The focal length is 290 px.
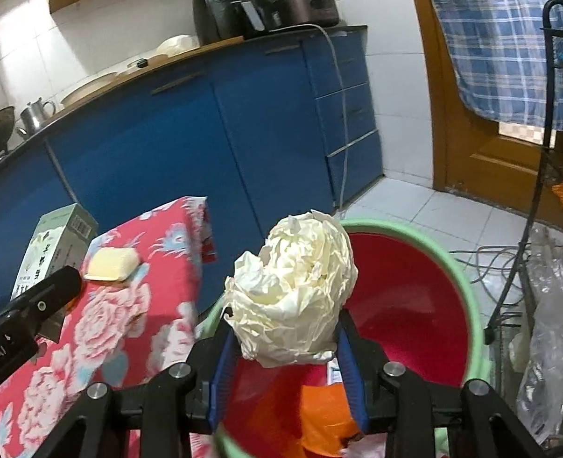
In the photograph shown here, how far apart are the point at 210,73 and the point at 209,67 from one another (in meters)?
0.017

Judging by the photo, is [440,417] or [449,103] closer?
[440,417]

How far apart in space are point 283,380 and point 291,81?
2.946ft

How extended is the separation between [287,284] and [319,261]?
0.049 ft

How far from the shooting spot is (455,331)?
0.206 meters

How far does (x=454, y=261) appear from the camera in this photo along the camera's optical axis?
0.674 feet

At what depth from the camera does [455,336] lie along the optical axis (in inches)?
8.11

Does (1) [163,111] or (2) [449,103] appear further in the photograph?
(2) [449,103]

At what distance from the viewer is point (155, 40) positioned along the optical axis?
0.965m

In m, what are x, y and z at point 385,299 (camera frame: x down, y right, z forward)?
(0.084, 0.125, 0.322)

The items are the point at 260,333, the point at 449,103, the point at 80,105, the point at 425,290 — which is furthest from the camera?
the point at 449,103

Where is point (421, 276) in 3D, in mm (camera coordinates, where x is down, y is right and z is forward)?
(46, 136, 253)

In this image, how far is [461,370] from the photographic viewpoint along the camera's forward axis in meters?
0.170

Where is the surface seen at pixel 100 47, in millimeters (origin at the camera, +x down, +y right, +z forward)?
(-753, -742, 825)

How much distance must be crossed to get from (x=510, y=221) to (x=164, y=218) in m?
1.245

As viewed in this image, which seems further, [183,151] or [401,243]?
[183,151]

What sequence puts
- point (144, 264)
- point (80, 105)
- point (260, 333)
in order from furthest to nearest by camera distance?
point (80, 105) → point (144, 264) → point (260, 333)

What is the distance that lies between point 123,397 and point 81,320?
0.901 ft

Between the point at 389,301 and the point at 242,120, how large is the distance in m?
0.705

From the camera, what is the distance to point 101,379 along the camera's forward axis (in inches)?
7.43

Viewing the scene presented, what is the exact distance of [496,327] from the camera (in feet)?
1.799

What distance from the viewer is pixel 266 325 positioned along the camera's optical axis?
3.71 inches

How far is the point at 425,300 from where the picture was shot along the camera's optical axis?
10.41 inches
